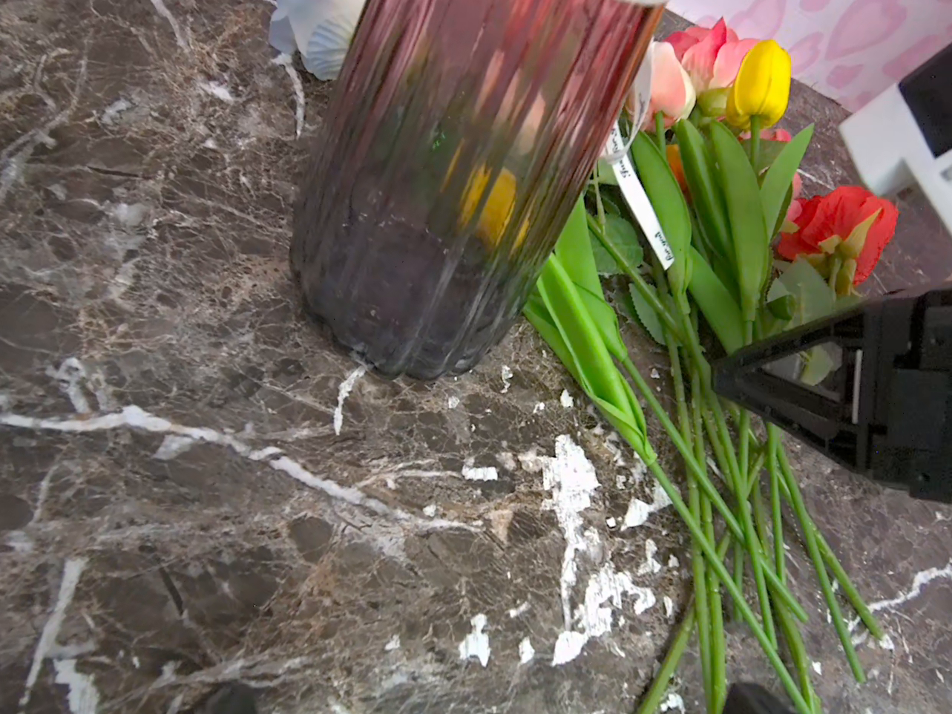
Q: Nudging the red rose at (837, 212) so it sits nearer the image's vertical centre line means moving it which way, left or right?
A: Left.
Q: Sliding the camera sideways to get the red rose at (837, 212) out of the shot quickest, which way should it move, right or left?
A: Left.
